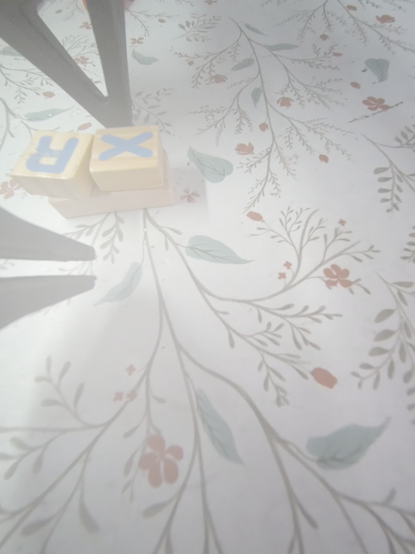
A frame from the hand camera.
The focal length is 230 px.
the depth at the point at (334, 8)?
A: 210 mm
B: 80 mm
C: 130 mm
A: 210 mm
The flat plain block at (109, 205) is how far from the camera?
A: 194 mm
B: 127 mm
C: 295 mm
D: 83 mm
B: 127 mm
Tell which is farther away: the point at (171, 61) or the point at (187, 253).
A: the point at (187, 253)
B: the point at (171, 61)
B: the point at (171, 61)
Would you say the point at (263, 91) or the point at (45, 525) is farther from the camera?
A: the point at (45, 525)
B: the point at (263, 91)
B: the point at (263, 91)
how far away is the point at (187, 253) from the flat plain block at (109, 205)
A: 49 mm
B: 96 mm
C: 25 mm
A: 49 mm
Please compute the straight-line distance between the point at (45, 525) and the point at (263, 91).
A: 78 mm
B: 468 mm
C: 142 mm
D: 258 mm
D: 258 mm
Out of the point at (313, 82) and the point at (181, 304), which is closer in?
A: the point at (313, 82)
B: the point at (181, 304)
B: the point at (181, 304)
